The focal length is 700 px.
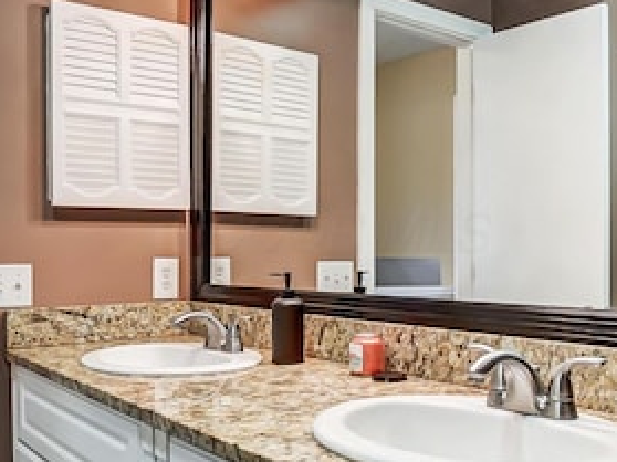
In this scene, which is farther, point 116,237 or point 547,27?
point 116,237

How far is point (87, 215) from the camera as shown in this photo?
2.09m

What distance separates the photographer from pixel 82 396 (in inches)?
59.5

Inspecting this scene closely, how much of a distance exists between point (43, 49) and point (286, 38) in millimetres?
688

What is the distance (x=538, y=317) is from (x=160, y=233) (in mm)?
1316

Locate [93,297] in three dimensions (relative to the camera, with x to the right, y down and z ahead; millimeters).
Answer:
(-626, 195, 2099)

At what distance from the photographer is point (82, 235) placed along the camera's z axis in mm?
2079

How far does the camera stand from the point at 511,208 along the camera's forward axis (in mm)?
1416

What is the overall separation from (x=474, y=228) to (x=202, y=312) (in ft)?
3.10

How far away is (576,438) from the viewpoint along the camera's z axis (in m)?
1.01

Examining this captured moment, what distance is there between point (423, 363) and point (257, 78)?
1072 mm

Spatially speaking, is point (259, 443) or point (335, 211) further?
point (335, 211)

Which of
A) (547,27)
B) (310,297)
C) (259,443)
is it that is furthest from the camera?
(310,297)

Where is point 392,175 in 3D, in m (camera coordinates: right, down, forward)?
(0.21, -0.14, 1.72)

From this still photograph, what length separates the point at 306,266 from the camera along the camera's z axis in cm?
195

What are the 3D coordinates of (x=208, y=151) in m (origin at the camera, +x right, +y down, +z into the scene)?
(-0.31, -0.25, 2.24)

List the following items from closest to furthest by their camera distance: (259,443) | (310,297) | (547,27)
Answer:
(259,443), (547,27), (310,297)

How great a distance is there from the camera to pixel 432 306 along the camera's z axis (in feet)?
5.00

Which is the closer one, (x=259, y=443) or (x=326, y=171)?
(x=259, y=443)

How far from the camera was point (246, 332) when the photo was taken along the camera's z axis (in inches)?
79.6

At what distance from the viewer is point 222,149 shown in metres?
2.21

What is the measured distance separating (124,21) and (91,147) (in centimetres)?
40

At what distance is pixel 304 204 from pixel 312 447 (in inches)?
43.9
